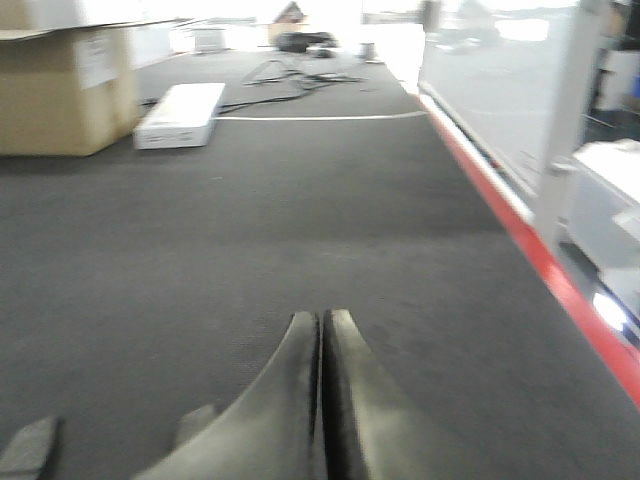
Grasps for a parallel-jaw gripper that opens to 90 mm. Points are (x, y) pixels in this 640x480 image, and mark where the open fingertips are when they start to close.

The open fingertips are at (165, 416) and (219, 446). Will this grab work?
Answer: Yes

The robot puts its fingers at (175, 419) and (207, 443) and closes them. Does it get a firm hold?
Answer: Yes

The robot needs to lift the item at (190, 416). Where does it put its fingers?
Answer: [[180, 417], [213, 436]]

